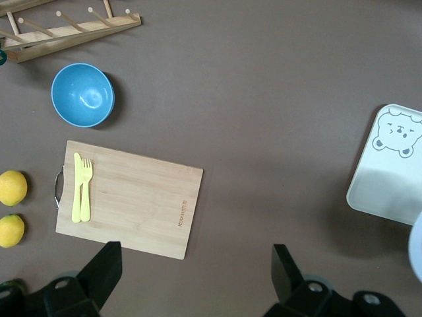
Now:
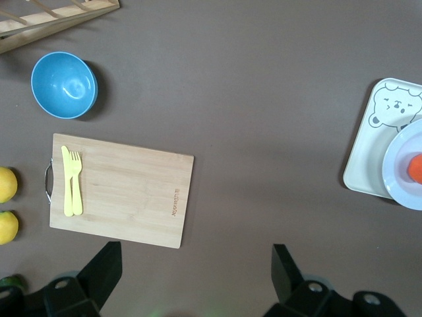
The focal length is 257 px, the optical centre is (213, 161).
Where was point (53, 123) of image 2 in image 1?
[68, 130]
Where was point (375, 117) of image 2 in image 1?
[379, 141]
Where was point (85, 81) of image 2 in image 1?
[103, 92]
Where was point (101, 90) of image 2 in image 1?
[117, 101]
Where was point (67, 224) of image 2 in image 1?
[73, 230]
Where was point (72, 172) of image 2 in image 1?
[82, 179]
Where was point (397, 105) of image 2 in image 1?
[399, 130]
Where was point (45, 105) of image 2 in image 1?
[63, 113]
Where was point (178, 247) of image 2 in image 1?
[182, 258]
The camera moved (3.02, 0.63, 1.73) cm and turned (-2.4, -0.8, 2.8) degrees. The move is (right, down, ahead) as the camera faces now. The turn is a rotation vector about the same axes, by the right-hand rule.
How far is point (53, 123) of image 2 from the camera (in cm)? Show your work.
Match in image 1: (68, 130)
Lens distortion: small
Corrected for the turn = (68, 130) rotated by (2.4, 0.8, -2.8) degrees = (70, 126)
Parallax in x = 70 - 53 = 17 px
Pixels from centre = 70 - 213 = -143 px
Depth = (focal length * move right - pixels from centre * move ahead) / parallax = (257 * 3.02 - (-143) * 1.73) / 17 = (776.14 - (-247.39)) / 17 = 1023.53 / 17 = 60.2 cm
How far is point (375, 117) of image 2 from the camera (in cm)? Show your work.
Match in image 1: (379, 141)
Lens distortion: small
Corrected for the turn = (379, 141) rotated by (2.4, 0.8, -2.8) degrees = (383, 122)
Parallax in x = 383 - 375 = 8 px, too small to triangulate
Depth by eye ≈ 58.5 cm
